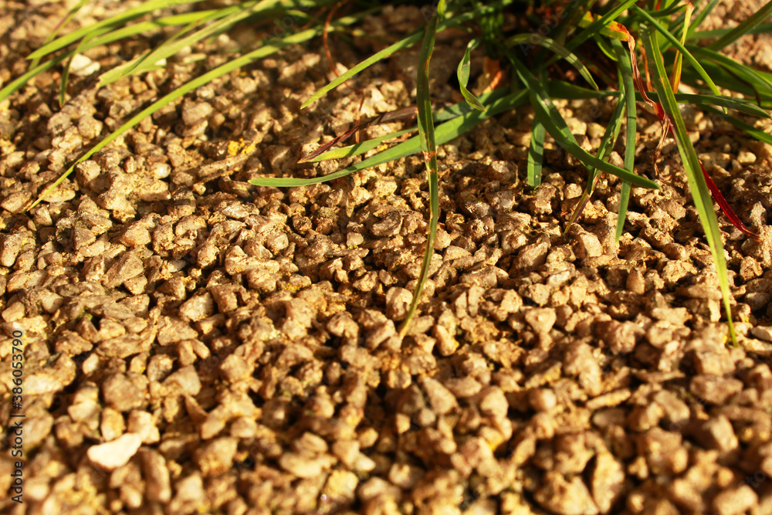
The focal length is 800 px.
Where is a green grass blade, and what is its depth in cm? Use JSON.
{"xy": [198, 83], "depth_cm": 23.0}
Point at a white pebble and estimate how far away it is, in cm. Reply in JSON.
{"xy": [115, 451], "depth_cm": 16.1}
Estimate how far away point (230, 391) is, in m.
0.170
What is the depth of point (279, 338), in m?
0.178
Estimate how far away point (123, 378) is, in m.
0.172
